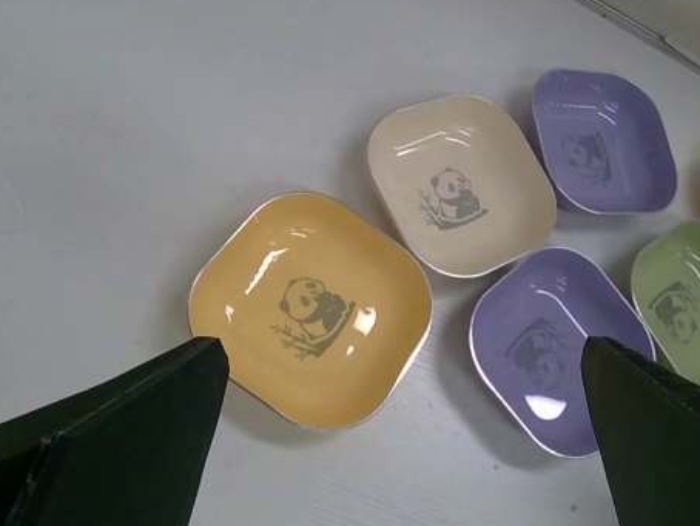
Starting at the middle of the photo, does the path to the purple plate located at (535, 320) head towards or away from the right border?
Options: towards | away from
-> towards
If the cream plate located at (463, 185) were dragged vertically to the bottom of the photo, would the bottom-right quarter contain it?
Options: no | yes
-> yes
